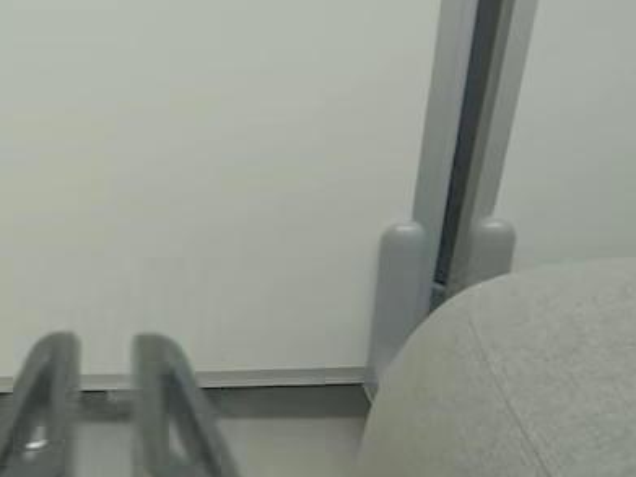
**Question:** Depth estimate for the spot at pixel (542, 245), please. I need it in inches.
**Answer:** 31.9 in

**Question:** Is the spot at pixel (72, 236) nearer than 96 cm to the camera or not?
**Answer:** yes

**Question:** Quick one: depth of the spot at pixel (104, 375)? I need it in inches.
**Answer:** 31.2 in

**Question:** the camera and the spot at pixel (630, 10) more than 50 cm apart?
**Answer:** yes

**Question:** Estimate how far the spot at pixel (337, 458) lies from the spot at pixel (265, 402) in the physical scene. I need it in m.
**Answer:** 0.112 m

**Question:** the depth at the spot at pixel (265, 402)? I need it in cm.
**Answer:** 89.9 cm

